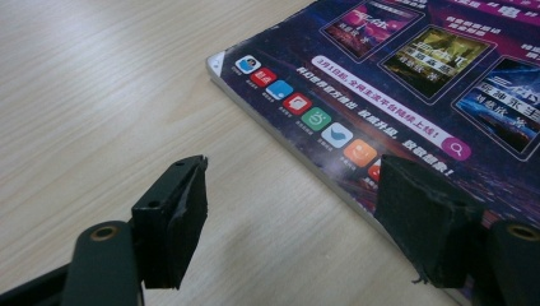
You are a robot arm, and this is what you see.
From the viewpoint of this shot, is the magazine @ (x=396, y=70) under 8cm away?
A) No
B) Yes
A
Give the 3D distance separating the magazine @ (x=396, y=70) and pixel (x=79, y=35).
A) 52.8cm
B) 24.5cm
B
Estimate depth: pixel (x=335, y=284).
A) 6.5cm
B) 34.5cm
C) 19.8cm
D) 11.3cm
D
